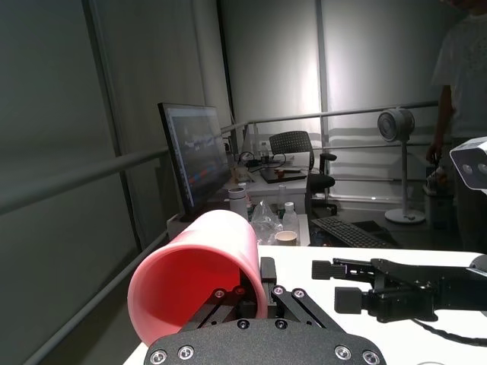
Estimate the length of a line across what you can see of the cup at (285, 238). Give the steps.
Real size ≈ 6.9 cm
Edge pixels: (275, 238), (297, 238)
Size in the image = 297 − 275 = 22 px
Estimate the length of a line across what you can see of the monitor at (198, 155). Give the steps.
Real size ≈ 35.8 cm
Edge pixels: (186, 105), (209, 196)
Size in the image = √((209 − 186)² + (196 − 105)²) = 94 px
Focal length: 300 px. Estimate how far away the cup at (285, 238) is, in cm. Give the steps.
Distance = focal length × real size ÷ size in the image = 300 × 6.9 ÷ 22 = 94.1 cm
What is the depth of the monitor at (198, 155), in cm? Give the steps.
Distance = focal length × real size ÷ size in the image = 300 × 35.8 ÷ 94 = 114.3 cm
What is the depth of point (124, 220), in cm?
124.0
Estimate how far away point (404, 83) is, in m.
2.645
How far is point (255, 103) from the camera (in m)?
3.126
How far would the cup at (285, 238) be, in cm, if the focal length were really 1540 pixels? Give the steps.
Distance = focal length × real size ÷ size in the image = 1540 × 6.9 ÷ 22 = 483.0 cm
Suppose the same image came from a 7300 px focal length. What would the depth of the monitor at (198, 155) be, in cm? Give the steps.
Distance = focal length × real size ÷ size in the image = 7300 × 35.8 ÷ 94 = 2780.2 cm
